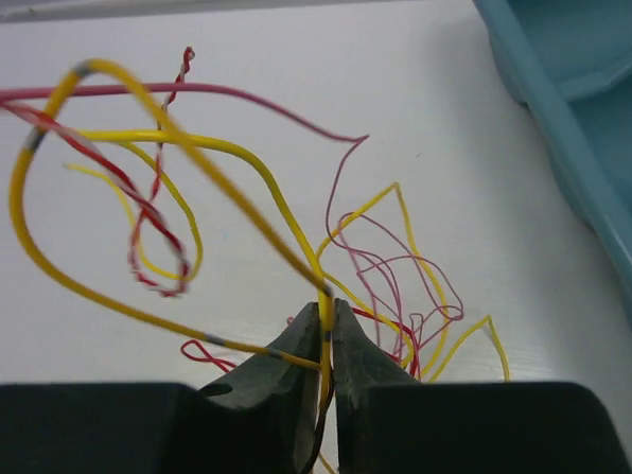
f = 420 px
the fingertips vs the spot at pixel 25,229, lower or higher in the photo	Lower
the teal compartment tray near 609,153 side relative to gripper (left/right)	Right
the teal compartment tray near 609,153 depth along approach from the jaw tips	7.3 inches
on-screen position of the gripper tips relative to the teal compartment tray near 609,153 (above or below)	Below
